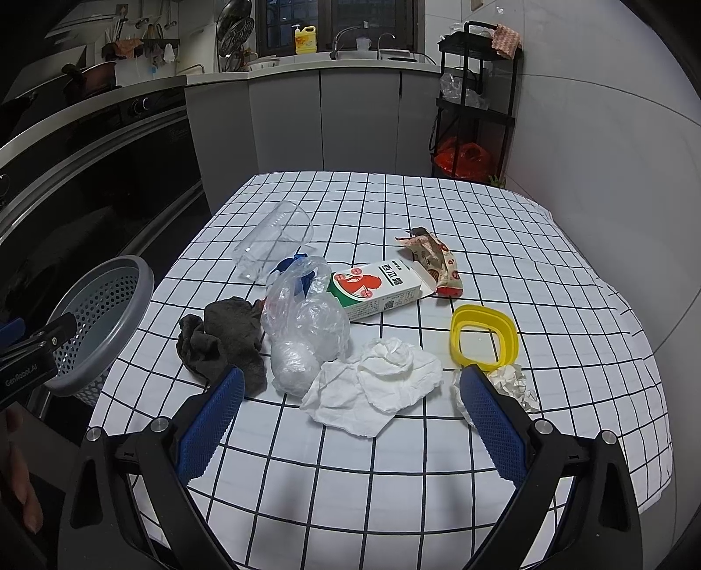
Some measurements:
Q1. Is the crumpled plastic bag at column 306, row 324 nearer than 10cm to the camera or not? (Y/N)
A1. N

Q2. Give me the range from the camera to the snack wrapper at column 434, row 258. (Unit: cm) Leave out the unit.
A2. 30.3

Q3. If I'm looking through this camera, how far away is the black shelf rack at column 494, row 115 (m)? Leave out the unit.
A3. 0.649

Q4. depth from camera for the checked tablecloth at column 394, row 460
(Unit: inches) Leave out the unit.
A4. 6.7

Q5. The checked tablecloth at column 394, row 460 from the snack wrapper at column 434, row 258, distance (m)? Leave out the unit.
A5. 0.222

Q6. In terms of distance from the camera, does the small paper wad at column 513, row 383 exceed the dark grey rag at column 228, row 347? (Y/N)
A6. N

